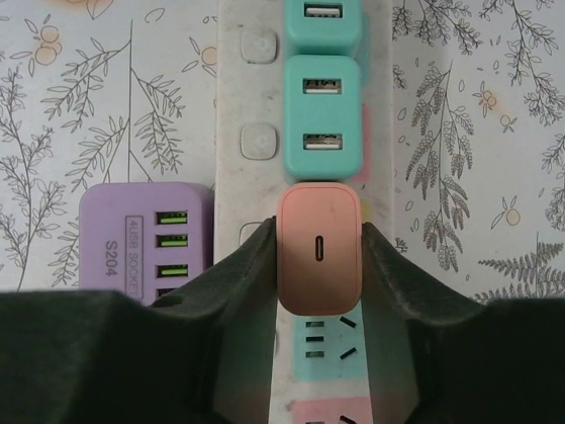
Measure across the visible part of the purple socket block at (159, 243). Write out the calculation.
Actual size ≈ 5.2 cm
Endpoints: (80, 243), (212, 243)
Apparent size = 212 - 80 = 132 px
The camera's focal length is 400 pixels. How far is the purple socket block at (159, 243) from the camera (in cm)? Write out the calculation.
Depth = focal length × actual size / apparent size = 400 × 5.2 / 132 = 15.8 cm
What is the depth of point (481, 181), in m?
0.21
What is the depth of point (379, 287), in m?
0.10
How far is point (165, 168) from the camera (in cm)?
19.3
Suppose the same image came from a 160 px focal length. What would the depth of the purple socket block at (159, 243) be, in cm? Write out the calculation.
Depth = focal length × actual size / apparent size = 160 × 5.2 / 132 = 6.3 cm
